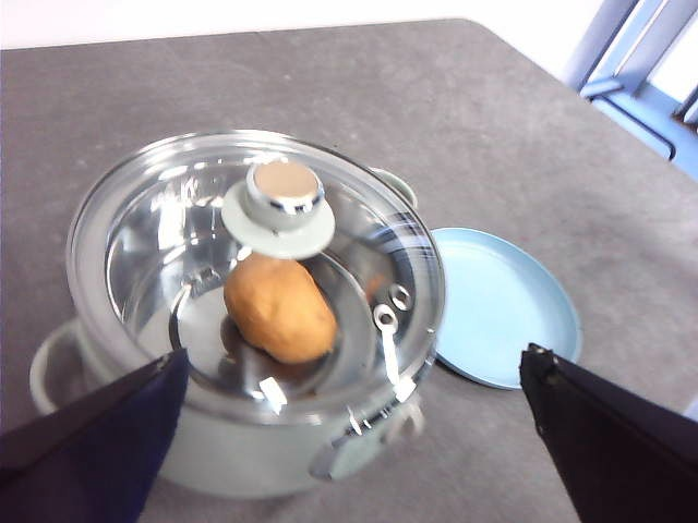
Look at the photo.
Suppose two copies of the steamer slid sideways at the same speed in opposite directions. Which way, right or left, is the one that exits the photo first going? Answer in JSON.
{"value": "left"}

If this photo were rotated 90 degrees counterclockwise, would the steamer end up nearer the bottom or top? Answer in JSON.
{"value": "bottom"}

